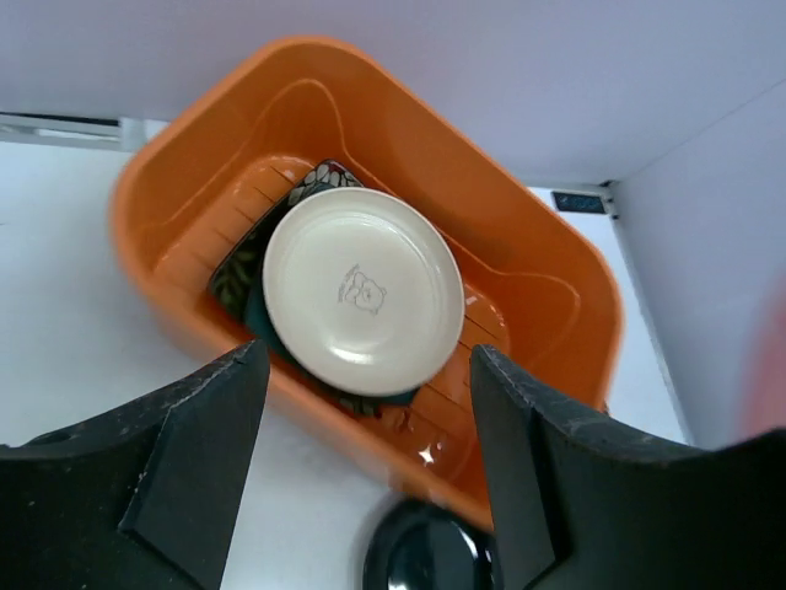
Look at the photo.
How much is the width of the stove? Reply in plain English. This image doesn't seem to have a stove in it.
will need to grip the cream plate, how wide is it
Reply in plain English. Around 19.3 cm, I'd say.
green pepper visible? nope
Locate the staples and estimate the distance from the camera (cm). I don't see the staples anywhere in the frame.
